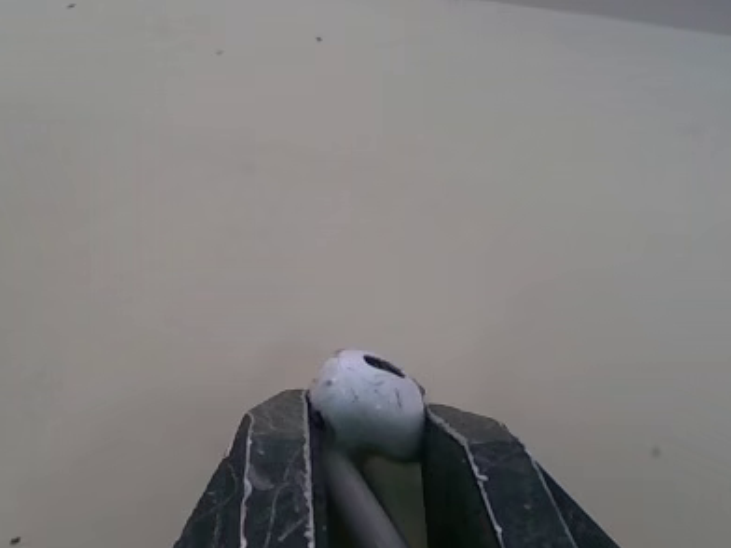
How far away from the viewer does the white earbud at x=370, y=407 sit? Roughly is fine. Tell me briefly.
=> Its depth is about 9 cm.
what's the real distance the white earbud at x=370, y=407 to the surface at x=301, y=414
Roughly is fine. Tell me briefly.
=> Best guess: 1 cm.
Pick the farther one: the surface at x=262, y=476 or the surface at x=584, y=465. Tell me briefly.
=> It's the surface at x=584, y=465.
